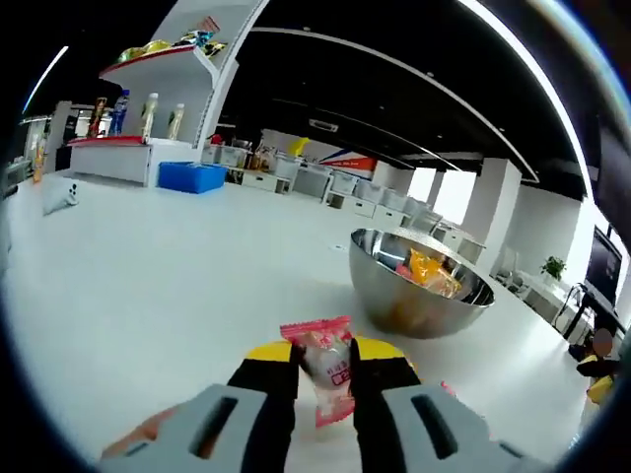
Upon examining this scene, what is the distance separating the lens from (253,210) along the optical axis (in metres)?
0.579

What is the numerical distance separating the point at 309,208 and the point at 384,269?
2.290 feet

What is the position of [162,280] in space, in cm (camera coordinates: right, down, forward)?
(-18.6, 4.7, 18.4)

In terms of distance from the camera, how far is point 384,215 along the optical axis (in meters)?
2.438

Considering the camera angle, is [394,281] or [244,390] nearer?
[244,390]

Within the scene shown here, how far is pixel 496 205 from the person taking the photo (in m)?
2.894

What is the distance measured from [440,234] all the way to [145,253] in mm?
3074

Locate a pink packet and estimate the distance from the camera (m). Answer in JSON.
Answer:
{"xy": [327, 367], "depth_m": 0.089}

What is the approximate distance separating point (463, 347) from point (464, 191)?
5152mm

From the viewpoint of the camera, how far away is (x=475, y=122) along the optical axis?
94.13 inches

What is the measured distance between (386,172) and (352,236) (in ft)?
20.097

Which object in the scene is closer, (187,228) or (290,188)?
(187,228)

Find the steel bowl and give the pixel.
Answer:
(422, 286)

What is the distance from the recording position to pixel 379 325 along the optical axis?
223 millimetres

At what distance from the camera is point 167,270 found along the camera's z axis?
0.202 metres

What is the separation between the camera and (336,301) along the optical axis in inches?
10.45

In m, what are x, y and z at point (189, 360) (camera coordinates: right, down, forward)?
(-0.103, 0.093, 0.115)

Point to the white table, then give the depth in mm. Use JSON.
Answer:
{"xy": [148, 296], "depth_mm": 151}

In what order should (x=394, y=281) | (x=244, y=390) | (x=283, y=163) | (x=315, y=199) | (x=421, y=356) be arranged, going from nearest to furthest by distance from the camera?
1. (x=244, y=390)
2. (x=394, y=281)
3. (x=421, y=356)
4. (x=283, y=163)
5. (x=315, y=199)

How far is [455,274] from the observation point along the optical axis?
264mm
